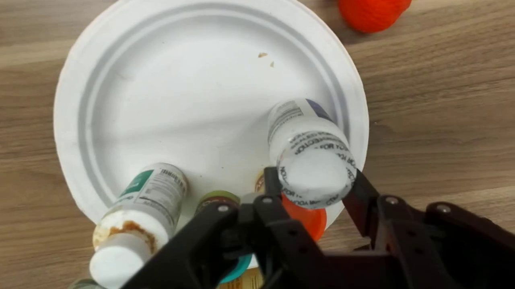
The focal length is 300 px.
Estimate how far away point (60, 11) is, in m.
0.19
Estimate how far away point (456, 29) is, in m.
0.21
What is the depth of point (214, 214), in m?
0.11
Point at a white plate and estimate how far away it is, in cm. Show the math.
Pixel: (170, 90)
Opposite edges: (54, 113), (367, 113)
Size in pixels = 367 - 54 = 313 px
True size: about 21.0 cm
Distance = focal length * true size / size in pixels = 300 * 21.0 / 313 = 20.1 cm
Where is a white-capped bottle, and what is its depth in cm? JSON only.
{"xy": [312, 157], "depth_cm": 14.3}
